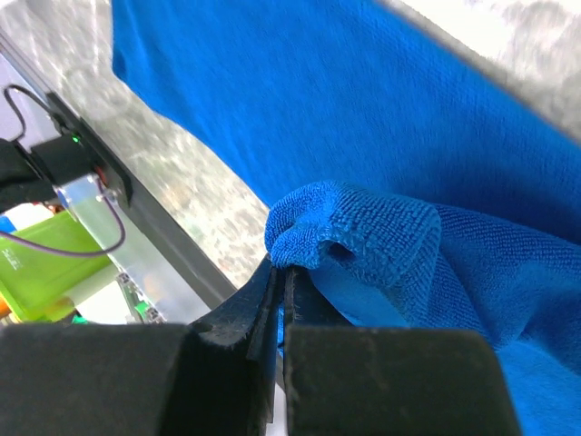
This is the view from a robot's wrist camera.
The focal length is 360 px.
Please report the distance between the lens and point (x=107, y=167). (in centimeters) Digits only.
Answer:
47.4
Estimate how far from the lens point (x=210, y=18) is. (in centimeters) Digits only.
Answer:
19.5
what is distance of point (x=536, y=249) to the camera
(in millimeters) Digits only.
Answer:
119
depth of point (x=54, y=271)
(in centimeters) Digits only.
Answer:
109.1
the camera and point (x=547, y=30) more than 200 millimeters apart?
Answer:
No.
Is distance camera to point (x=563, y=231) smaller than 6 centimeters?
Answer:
No.
